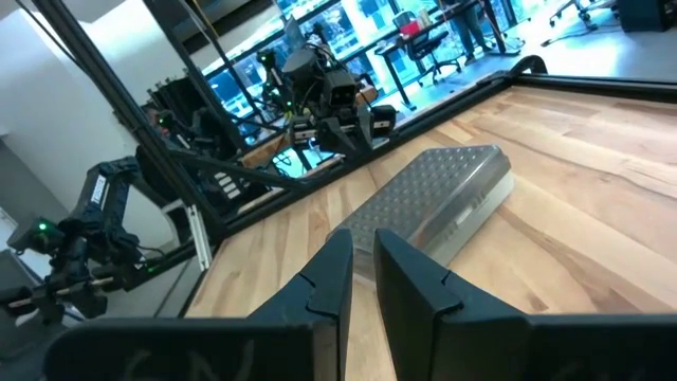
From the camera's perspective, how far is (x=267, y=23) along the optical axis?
4.098 m

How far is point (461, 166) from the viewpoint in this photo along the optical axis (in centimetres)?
38.9

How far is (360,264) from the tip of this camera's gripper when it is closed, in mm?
287

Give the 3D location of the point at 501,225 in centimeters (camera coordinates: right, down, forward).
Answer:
(17.2, 3.7, 35.9)

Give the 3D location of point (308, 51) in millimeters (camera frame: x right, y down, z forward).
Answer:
(-50, -242, 596)

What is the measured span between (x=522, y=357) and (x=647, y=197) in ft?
1.175

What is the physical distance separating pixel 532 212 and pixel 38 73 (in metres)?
4.241

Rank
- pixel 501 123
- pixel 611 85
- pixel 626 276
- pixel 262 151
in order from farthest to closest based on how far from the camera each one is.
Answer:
pixel 262 151, pixel 501 123, pixel 611 85, pixel 626 276

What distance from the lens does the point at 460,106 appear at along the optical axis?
0.740 meters

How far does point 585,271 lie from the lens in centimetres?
26.5

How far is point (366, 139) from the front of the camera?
564mm

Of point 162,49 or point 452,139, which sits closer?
point 452,139

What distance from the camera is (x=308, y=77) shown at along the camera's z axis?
0.571 metres

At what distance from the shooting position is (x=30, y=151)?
3.307 metres

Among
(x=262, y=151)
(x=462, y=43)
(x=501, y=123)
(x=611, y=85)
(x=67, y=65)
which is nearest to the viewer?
(x=611, y=85)

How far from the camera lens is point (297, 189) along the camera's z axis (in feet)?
2.660

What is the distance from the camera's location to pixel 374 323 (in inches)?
13.25

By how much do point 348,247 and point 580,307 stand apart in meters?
0.243

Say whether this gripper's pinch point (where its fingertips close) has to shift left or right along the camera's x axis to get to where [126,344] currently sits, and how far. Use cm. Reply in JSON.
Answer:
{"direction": "left", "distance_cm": 3.1}

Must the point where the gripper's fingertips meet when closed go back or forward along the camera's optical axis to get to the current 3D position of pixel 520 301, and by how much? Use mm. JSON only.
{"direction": "forward", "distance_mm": 165}

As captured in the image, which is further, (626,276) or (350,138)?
(350,138)

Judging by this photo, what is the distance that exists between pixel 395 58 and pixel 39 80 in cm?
369.9

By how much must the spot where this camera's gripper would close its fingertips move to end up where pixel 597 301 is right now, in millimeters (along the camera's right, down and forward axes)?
(176, 60, 135)

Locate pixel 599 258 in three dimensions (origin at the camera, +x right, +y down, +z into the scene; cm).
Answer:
(20.6, 5.3, 26.7)

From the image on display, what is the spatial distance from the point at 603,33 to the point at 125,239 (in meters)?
4.298

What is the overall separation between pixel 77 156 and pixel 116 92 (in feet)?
11.246

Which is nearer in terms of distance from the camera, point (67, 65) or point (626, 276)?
point (626, 276)
